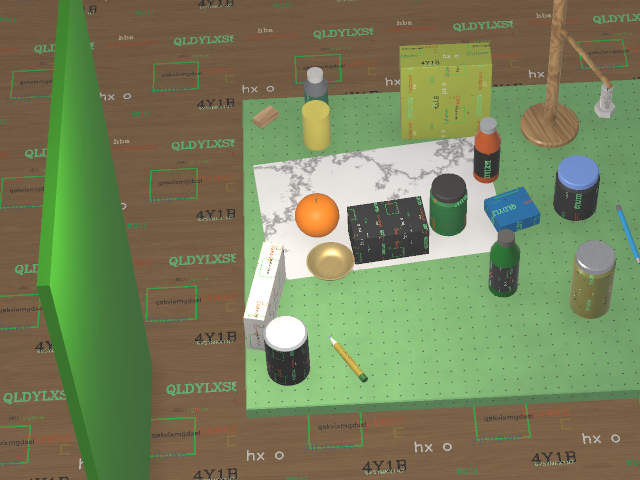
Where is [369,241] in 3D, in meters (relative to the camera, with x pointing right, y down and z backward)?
(0.087, 0.003, -3.231)

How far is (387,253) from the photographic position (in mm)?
3266

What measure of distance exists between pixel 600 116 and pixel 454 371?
0.517 meters

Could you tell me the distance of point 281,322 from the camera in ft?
10.065

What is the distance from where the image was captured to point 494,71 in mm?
4797

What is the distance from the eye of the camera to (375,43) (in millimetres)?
4878

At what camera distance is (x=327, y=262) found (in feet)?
10.755

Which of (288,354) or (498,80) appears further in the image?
(498,80)

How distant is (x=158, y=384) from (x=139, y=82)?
3.176 ft

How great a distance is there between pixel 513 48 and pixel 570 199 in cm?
163.6

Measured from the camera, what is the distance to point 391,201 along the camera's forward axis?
10.743ft

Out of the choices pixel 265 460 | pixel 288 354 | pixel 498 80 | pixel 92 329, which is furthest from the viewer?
pixel 498 80

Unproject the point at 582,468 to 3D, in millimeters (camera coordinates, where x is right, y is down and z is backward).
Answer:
(578, 504, -4032)

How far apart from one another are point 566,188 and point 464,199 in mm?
184

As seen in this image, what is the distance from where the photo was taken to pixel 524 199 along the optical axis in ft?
10.885

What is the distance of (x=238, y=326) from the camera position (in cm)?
431.1

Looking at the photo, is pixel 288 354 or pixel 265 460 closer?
pixel 288 354

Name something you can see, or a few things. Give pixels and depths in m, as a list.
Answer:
- bottle [487, 151]: 3.316 m
